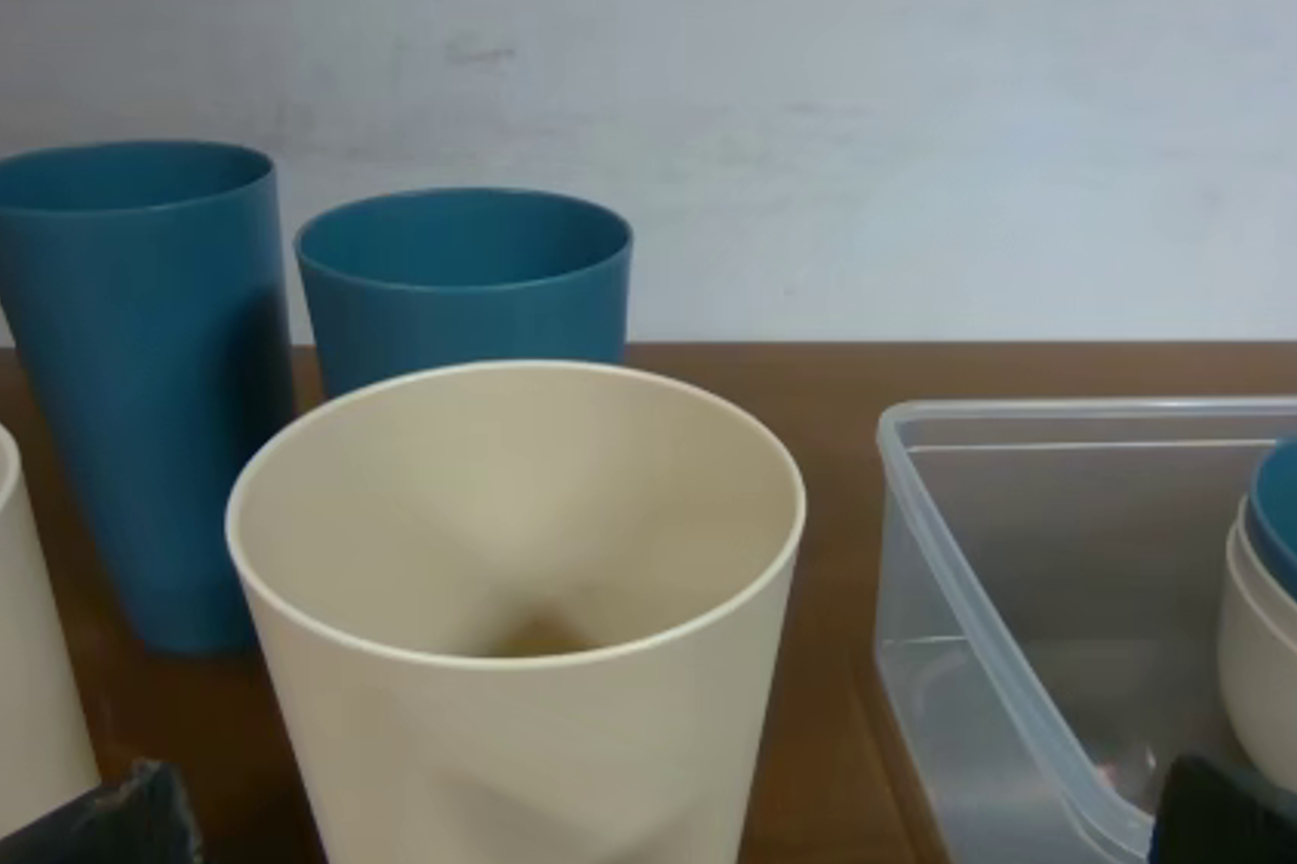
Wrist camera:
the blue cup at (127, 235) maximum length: 17.8 cm.
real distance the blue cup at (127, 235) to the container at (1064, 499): 31.3 cm.
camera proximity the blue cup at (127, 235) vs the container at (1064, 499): The blue cup.
